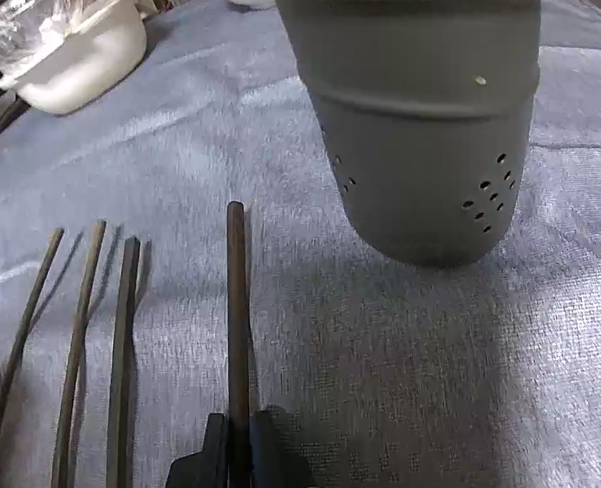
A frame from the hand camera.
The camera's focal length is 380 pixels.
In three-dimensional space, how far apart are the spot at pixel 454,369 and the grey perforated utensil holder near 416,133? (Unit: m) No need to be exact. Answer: About 0.07 m
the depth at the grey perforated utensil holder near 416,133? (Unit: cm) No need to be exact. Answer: About 9 cm
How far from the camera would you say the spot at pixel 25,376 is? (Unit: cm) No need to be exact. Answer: About 15 cm
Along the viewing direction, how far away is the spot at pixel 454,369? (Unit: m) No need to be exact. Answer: About 0.11 m
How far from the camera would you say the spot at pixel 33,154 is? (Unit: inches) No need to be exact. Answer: About 13 in
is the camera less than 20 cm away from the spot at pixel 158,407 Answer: Yep
